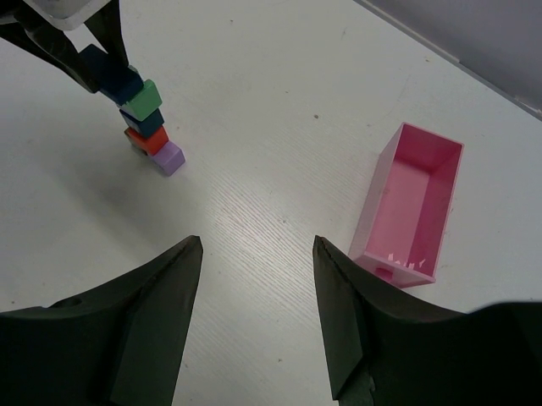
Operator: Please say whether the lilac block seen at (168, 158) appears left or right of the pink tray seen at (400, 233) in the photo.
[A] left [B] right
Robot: A
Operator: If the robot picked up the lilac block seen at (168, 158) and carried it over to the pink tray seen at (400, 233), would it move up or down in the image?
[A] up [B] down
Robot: B
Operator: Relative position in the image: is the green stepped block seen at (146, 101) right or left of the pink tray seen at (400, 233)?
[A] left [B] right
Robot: A
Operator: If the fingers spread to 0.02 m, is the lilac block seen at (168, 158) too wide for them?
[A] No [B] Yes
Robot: B
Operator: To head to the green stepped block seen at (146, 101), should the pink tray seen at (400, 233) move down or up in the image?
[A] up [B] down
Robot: A
